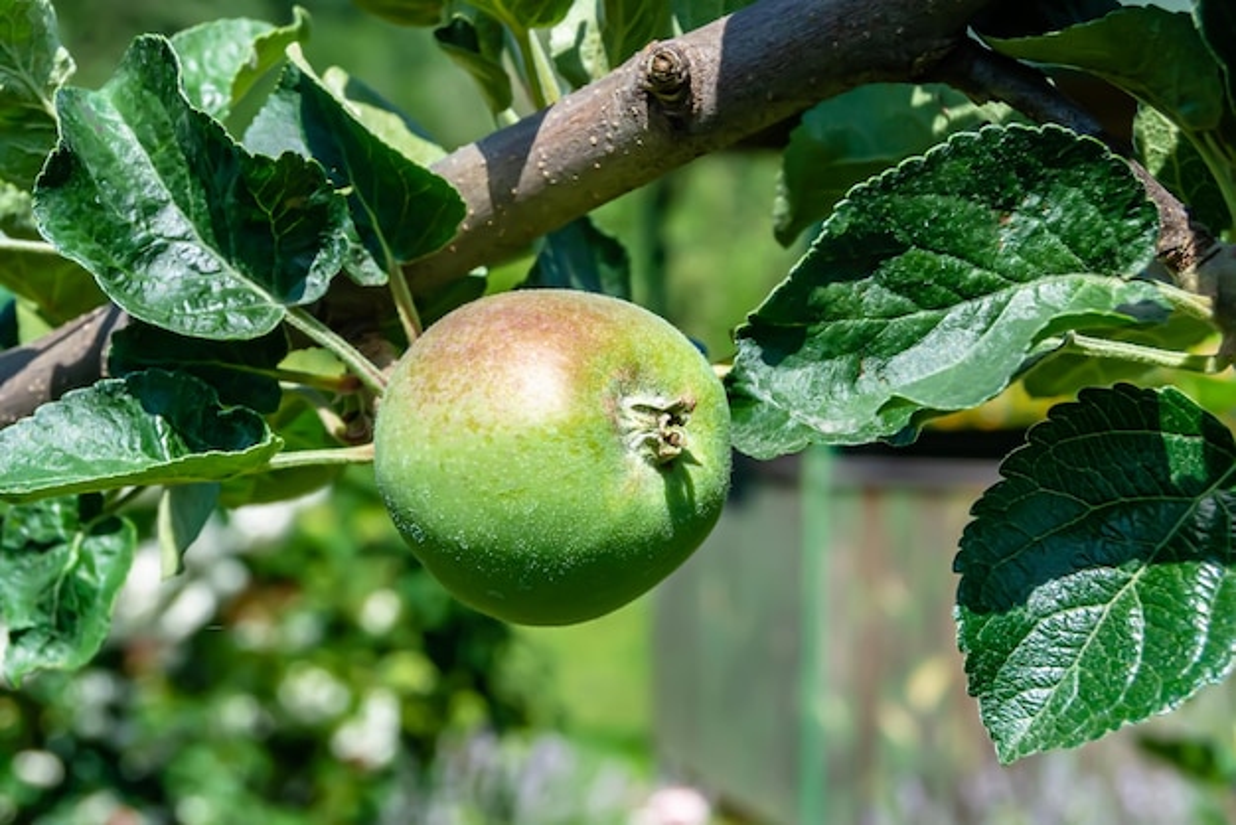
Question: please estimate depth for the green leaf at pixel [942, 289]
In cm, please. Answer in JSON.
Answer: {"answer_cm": 34.8}

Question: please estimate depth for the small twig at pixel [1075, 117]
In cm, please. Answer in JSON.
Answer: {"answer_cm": 35.9}

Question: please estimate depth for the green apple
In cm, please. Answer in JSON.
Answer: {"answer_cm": 35.8}

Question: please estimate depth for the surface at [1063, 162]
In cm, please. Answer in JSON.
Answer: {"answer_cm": 34.3}

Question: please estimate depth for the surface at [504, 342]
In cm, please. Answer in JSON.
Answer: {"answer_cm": 36.5}

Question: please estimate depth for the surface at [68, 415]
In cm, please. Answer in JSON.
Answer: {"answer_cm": 37.8}

